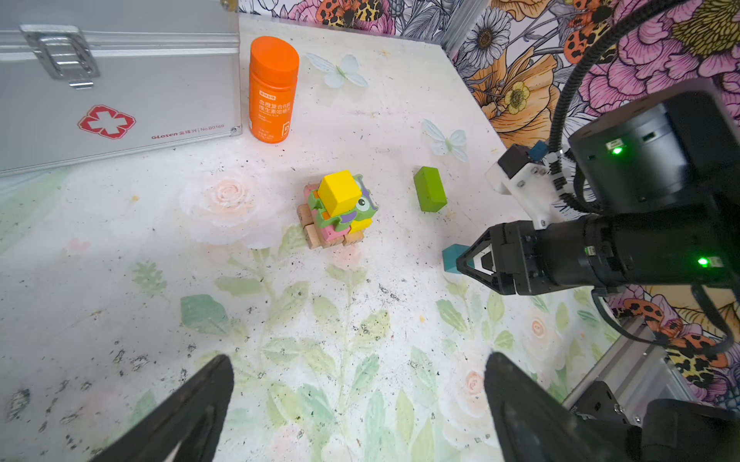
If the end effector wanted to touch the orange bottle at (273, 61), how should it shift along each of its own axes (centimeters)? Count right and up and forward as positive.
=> (-8.7, 10.6, 25.2)
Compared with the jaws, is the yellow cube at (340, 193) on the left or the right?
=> left
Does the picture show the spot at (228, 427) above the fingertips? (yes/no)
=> No.
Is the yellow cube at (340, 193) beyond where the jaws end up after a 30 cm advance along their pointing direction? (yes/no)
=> No.
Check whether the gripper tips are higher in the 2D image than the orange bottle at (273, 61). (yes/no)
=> No.
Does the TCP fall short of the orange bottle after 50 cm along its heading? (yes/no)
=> No.
